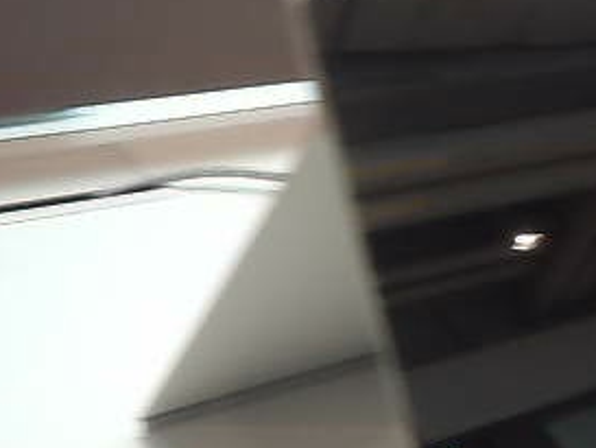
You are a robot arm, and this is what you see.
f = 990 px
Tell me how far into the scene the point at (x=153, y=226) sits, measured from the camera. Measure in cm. 59.4 cm
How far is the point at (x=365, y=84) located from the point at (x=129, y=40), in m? 0.526 m
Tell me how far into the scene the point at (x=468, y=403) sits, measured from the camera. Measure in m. 0.241 m
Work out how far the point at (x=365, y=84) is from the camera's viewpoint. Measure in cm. 24.1 cm
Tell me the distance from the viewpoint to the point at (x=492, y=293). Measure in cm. 24.8 cm
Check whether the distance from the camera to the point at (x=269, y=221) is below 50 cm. yes
